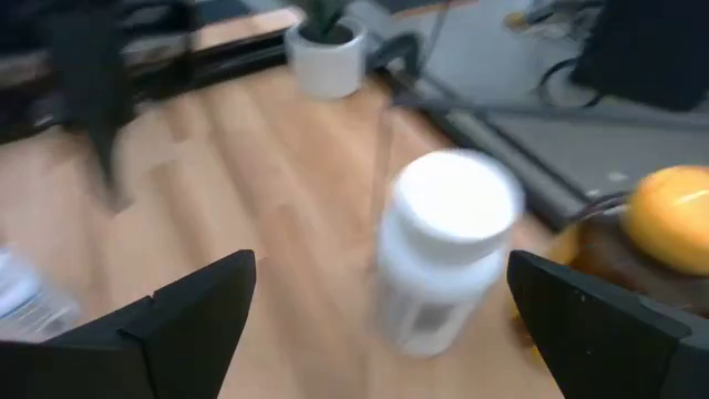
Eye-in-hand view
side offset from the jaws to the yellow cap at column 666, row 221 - 11 cm to the right
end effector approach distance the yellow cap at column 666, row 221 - 3 cm
